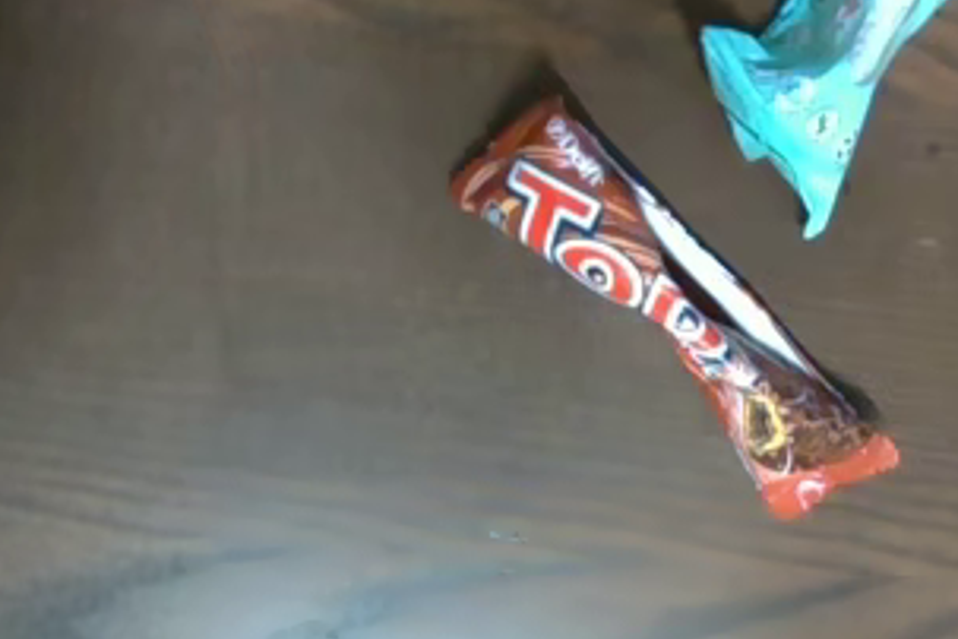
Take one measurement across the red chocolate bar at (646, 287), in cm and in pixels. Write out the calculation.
True size ≈ 16.8 cm
Opposite edges: (497, 139), (844, 485)
Size in pixels = √((844 - 497)² + (485 - 139)²) = 490 px
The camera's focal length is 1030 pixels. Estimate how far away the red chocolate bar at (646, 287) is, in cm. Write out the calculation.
Distance = focal length × true size / size in pixels = 1030 × 16.8 / 490 = 35.3 cm
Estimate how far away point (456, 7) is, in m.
0.36
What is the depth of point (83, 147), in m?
0.34
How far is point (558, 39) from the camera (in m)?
0.36
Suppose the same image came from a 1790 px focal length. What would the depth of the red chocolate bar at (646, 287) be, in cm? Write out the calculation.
Distance = focal length × true size / size in pixels = 1790 × 16.8 / 490 = 61.4 cm
